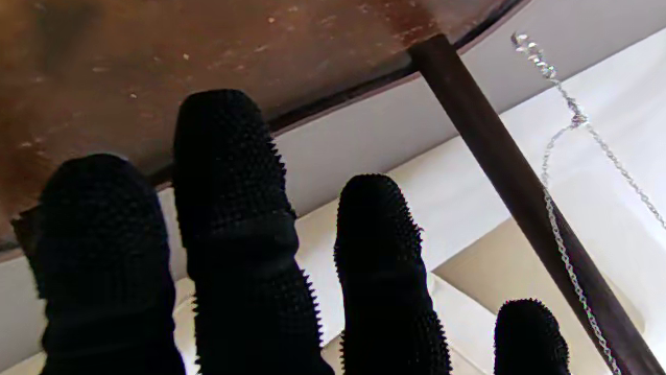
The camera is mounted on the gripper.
> please estimate depth for the surface at <81, 216>
[cm] Reply in plain English.
The camera sees the surface at <81, 216> at a depth of 8.2 centimetres.
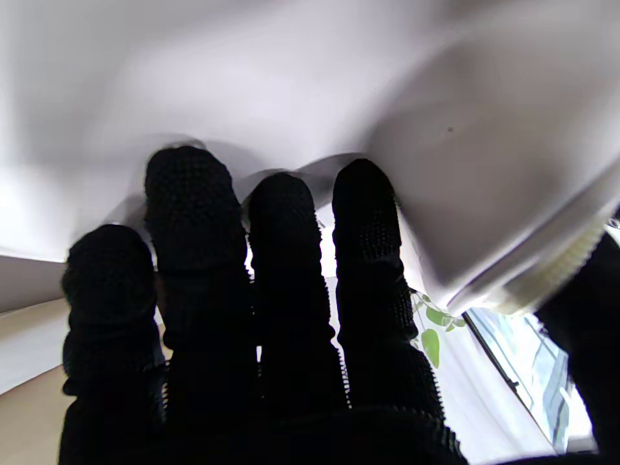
> please estimate depth for the pale pouch fabric @ <308, 84>
[cm] Reply in plain English.
The camera sees the pale pouch fabric @ <308, 84> at a depth of 9.2 centimetres.
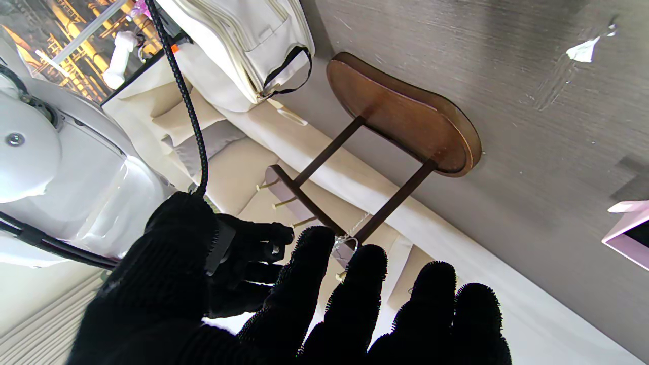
> please estimate depth for the brown wooden stand @ <405, 121>
[cm] Reply in plain English.
The camera sees the brown wooden stand @ <405, 121> at a depth of 33.1 centimetres.
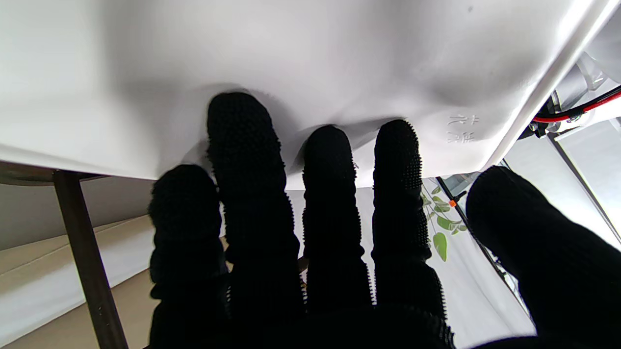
> please estimate depth for the surface at <339, 149>
[cm] Reply in plain English.
The camera sees the surface at <339, 149> at a depth of 9.3 centimetres.
